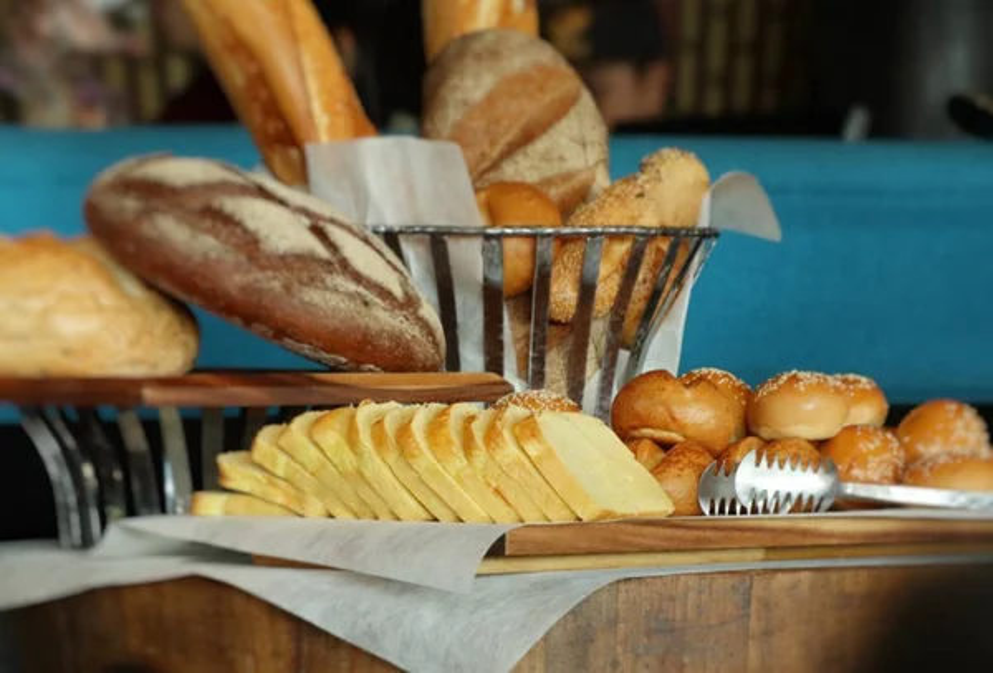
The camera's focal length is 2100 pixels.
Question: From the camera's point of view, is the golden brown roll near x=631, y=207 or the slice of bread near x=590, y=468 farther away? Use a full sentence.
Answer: Between the golden brown roll near x=631, y=207 and the slice of bread near x=590, y=468, the one that lies farther from the camera is the golden brown roll.

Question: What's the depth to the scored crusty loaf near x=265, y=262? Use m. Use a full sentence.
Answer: From the lens, the scored crusty loaf near x=265, y=262 is about 1.45m away.

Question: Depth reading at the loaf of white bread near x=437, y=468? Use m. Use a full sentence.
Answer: The z-distance from the camera to the loaf of white bread near x=437, y=468 is 1.37m.

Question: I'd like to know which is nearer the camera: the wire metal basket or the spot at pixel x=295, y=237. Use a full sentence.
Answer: Between the wire metal basket and the spot at pixel x=295, y=237, the lens is nearest to the spot at pixel x=295, y=237.

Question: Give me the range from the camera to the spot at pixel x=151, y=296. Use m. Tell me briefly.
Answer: The depth of the spot at pixel x=151, y=296 is 1.45m.

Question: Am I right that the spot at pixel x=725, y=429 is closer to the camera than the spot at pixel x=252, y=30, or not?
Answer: yes

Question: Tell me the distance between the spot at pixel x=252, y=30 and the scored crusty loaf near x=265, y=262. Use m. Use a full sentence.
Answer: distance from the spot at pixel x=252, y=30 to the scored crusty loaf near x=265, y=262 is roughly 0.41m

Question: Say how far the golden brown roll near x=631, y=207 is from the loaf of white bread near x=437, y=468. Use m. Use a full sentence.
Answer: distance from the golden brown roll near x=631, y=207 to the loaf of white bread near x=437, y=468 is roughly 0.46m

